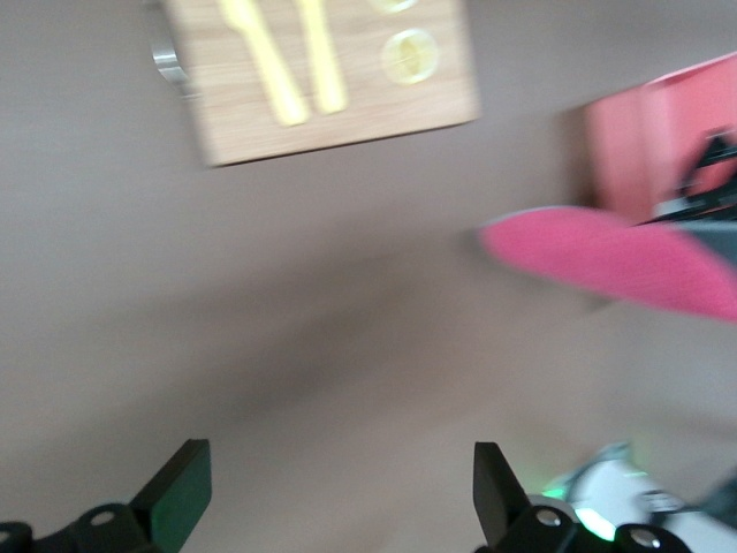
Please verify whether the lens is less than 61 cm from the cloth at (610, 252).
yes
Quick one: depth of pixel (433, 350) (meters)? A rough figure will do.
~0.60 m
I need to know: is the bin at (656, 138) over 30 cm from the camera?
yes
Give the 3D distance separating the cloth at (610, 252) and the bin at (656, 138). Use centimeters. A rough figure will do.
~31 cm
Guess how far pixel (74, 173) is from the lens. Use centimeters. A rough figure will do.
~40 cm
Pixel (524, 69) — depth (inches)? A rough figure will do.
~24 in
